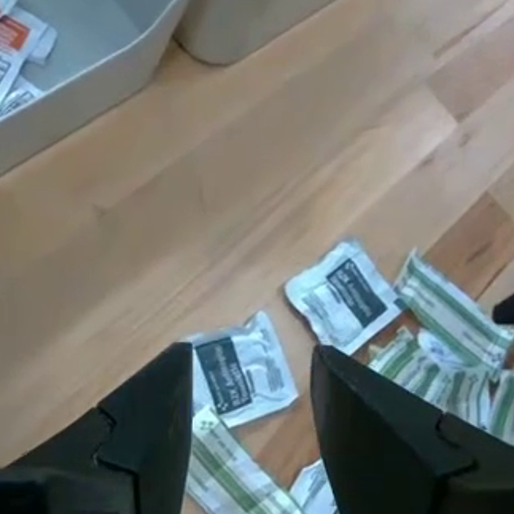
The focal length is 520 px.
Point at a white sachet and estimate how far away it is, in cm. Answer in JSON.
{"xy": [245, 385], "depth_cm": 26.3}
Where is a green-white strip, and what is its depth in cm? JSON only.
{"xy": [231, 487], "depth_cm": 25.0}
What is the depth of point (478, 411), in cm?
29.5
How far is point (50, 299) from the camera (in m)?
0.250
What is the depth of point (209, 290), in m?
0.272
